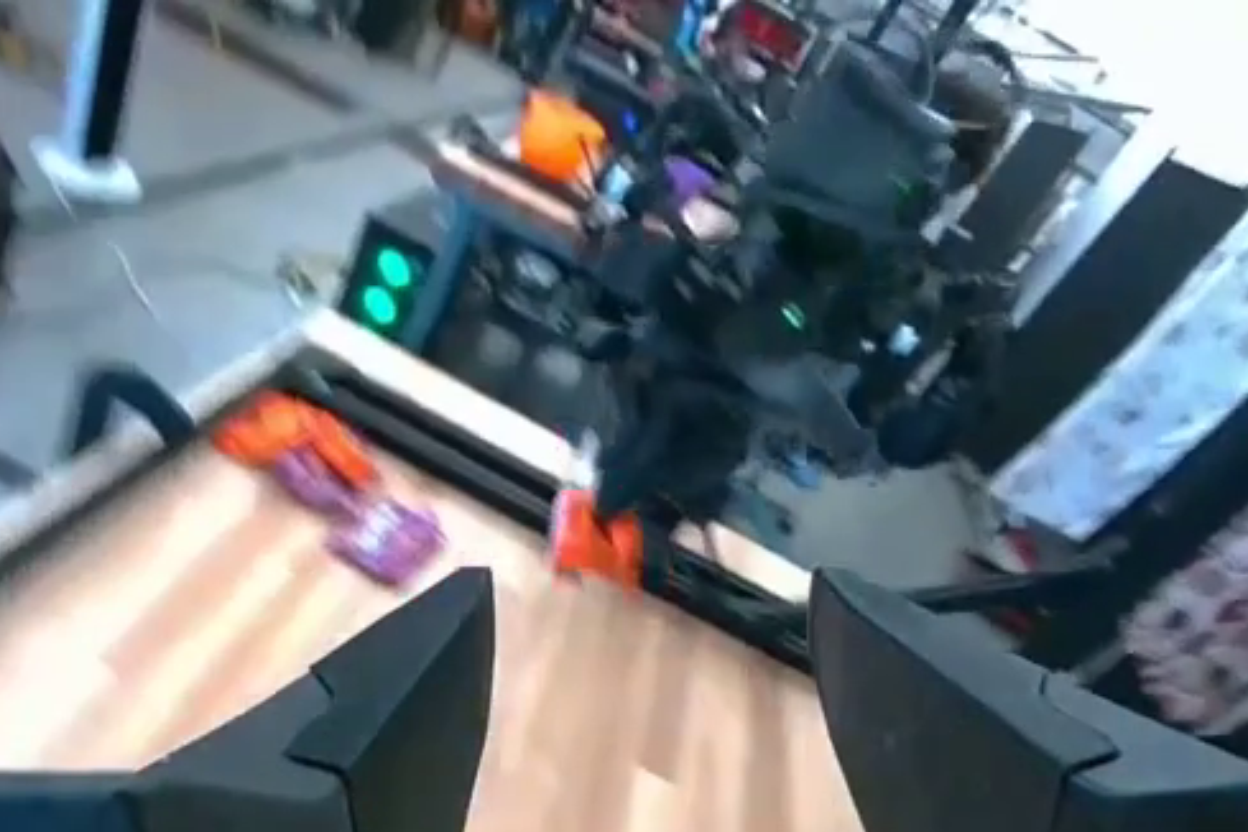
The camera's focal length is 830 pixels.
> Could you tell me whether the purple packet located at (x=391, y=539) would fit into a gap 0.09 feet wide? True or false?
false
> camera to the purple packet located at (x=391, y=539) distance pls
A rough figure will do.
about 2 feet
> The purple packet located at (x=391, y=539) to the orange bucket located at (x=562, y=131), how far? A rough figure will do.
about 5 feet
